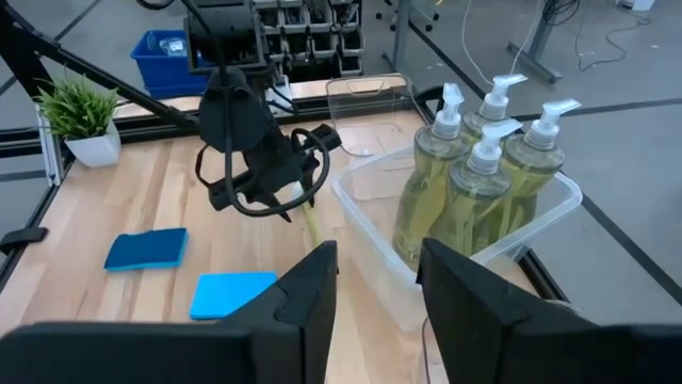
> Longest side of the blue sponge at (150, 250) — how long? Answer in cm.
Maybe 11.1 centimetres.
